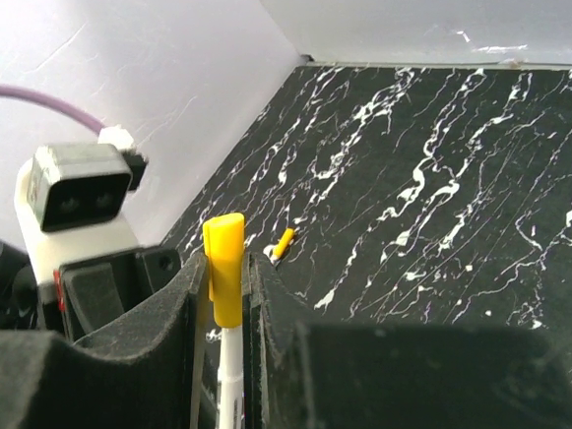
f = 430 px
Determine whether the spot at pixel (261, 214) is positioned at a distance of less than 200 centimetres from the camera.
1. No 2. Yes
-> 2
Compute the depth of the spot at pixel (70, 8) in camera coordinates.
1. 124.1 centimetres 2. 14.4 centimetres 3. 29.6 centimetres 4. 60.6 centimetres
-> 4
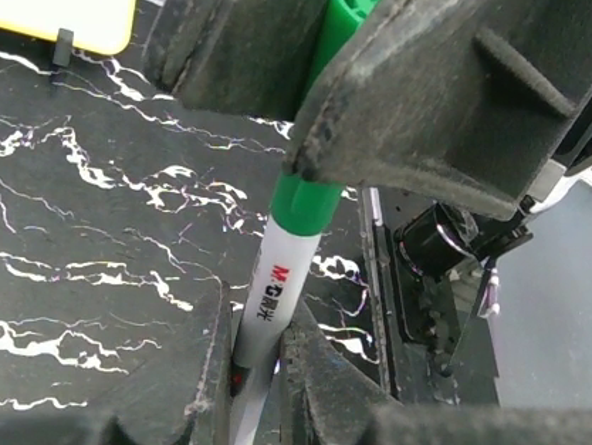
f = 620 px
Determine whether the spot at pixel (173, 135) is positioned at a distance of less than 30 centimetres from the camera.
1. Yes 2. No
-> 2
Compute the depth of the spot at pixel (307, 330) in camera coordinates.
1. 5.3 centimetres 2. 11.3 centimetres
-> 2
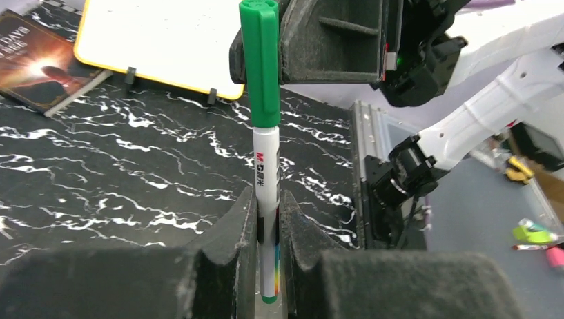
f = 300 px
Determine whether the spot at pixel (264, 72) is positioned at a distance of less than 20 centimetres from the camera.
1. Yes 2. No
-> 1
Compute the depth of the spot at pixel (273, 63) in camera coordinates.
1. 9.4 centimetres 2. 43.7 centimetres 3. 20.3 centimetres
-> 1
